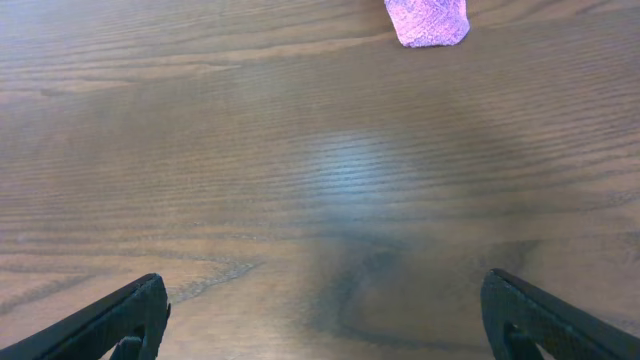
the cloth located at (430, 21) L-R distance from jaws	8.7 centimeters to the right
distance from camera to the cloth	25.0 centimeters
